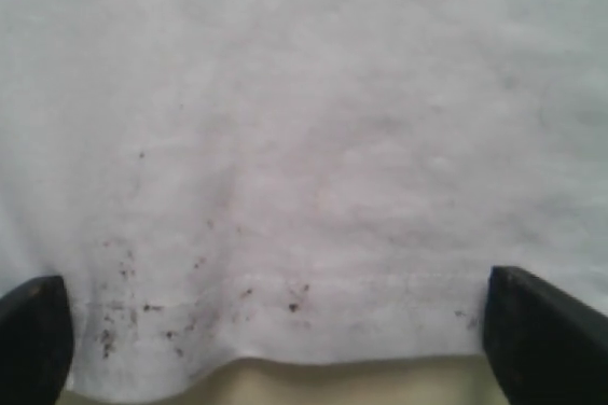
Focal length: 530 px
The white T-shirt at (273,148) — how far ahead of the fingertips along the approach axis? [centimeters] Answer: Still 1.7 cm.
